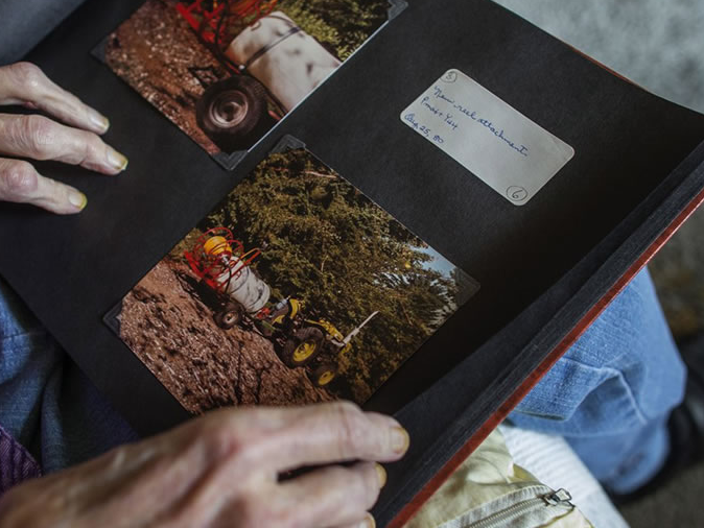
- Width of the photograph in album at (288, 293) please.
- ~10.5 cm
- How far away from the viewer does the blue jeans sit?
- ~45.0 cm
